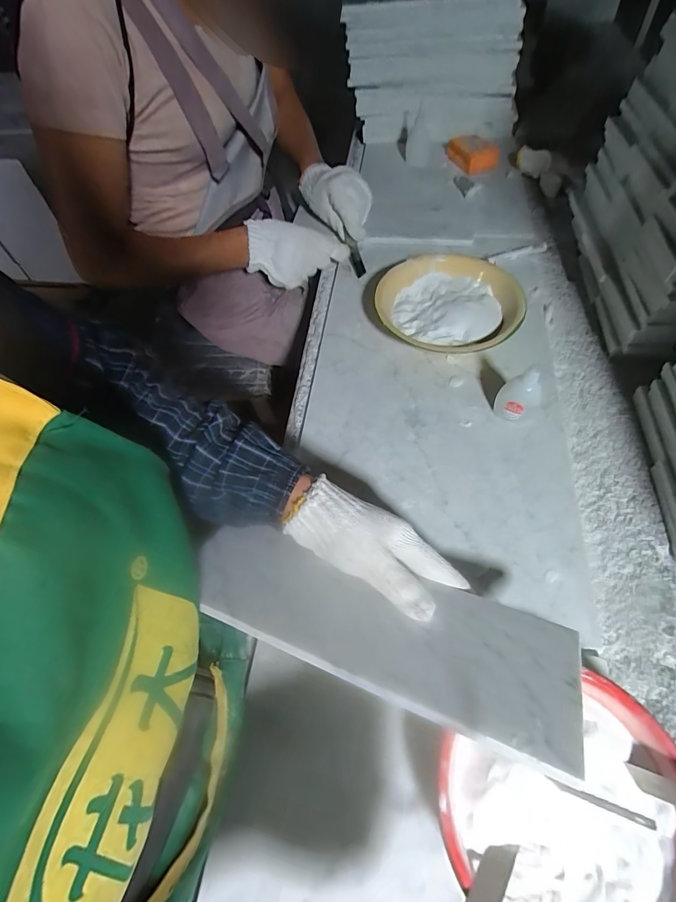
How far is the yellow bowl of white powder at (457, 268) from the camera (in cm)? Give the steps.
Opposite edges: (374, 303), (527, 303)
Physical size ≈ 20.9 cm
Size in pixels = 527 − 374 = 153 px
Focal length ≈ 410 px
Distance = focal length × physical size / size in pixels = 410 × 20.9 / 153 = 56.0 cm
